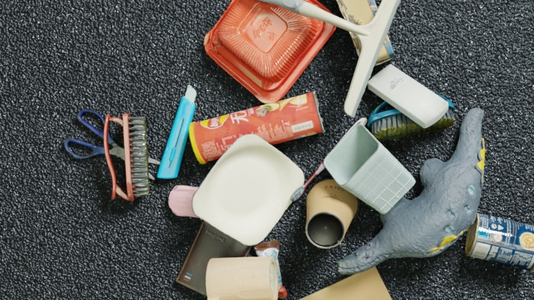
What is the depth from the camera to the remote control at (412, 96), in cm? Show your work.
Edges: (377, 73), (441, 118)
Physical size across the view ≈ 12.5 cm
Size in pixels = √((441 - 377)² + (118 - 73)²) = 78 px
Focal length ≈ 650 px
Depth = focal length × physical size / size in pixels = 650 × 12.5 / 78 = 104.2 cm
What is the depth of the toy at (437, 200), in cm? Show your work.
Edges: (482, 109), (342, 275)
Physical size across the view ≈ 35.5 cm
Size in pixels = √((482 - 342)² + (275 - 109)²) = 217 px
Depth = focal length × physical size / size in pixels = 650 × 35.5 / 217 = 106.3 cm
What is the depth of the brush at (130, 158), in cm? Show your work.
Edges: (125, 113), (131, 201)
Physical size across the view ≈ 14.8 cm
Size in pixels = √((131 - 125)² + (201 - 113)²) = 88 px
Depth = focal length × physical size / size in pixels = 650 × 14.8 / 88 = 109.3 cm
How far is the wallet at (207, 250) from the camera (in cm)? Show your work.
Edges: (225, 234), (195, 291)
Physical size across the view ≈ 11.3 cm
Size in pixels = √((225 - 195)² + (291 - 234)²) = 64 px
Depth = focal length × physical size / size in pixels = 650 × 11.3 / 64 = 114.8 cm
